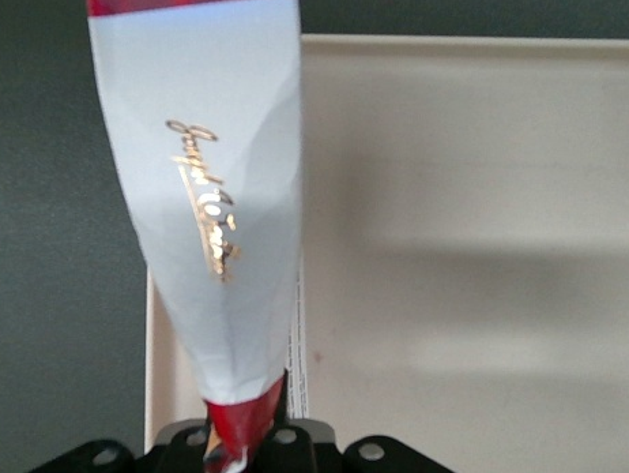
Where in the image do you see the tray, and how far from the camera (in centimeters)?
[503, 226], 21.9 centimeters

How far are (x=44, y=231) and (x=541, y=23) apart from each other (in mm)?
222

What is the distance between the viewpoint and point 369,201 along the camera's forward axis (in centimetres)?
21.7

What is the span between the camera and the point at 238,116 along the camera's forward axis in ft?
0.294

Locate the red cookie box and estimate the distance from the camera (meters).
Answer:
(206, 158), 0.090 meters

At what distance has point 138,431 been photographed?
221 mm

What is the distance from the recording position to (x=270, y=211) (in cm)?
9.7

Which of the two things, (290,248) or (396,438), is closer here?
(290,248)

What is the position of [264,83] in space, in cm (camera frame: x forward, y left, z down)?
(8.9, 0.9, -2.6)

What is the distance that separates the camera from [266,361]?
4.27 inches

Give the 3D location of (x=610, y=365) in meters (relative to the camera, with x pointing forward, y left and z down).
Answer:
(0.223, -0.121, 0.053)

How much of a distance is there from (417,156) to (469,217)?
3.3 centimetres

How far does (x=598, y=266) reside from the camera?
0.221 m

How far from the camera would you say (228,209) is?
94 millimetres

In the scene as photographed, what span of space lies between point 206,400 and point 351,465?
3.2 cm

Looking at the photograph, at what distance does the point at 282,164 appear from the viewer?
0.096 meters

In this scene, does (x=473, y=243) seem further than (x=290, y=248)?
Yes

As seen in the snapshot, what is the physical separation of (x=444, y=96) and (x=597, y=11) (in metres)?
0.070
